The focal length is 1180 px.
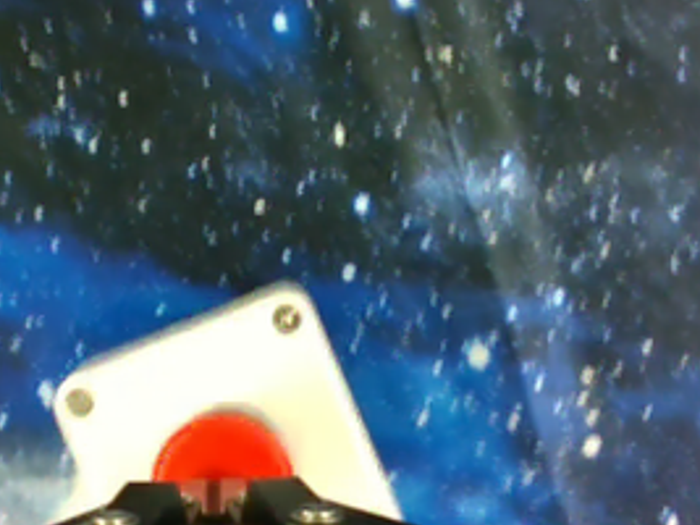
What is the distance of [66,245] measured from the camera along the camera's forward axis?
0.365 metres

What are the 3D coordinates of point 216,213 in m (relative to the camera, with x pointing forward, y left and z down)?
(0.368, 0.042, -0.015)

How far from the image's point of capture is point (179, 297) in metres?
0.368

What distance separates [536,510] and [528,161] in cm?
10.8

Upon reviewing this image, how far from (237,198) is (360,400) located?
0.074 meters

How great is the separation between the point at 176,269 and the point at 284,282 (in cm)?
3.4

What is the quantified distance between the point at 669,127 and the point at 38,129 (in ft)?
0.643

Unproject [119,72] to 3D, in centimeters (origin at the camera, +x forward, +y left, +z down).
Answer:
(36.4, 7.2, -5.9)

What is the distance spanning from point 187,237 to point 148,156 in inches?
1.12

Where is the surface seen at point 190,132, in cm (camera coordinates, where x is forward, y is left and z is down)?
(36.6, 5.0, -4.1)

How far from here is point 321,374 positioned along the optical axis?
306mm

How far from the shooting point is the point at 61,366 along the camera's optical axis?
1.203ft

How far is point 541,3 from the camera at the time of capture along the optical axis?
0.372m

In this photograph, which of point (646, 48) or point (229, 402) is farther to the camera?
point (646, 48)

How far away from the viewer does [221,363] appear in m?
0.305

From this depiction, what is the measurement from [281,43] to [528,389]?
132 millimetres

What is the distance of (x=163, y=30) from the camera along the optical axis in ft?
1.194

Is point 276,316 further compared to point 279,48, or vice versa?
point 279,48

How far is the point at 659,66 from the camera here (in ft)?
1.232

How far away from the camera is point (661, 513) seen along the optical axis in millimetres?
382

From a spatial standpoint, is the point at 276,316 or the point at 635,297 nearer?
the point at 276,316
